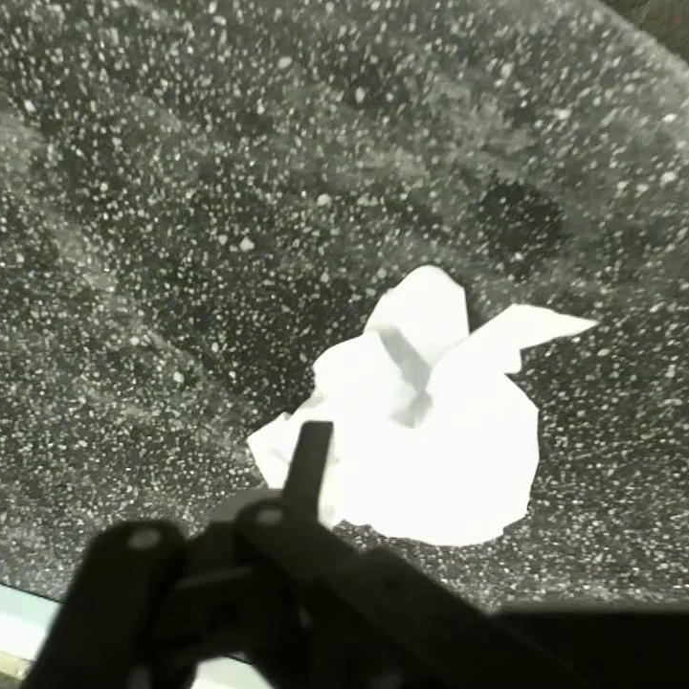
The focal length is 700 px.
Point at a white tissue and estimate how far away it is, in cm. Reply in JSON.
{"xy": [438, 445], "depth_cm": 30.4}
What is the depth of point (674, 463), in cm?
28.8
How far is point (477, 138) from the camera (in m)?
0.238
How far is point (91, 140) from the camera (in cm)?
26.4
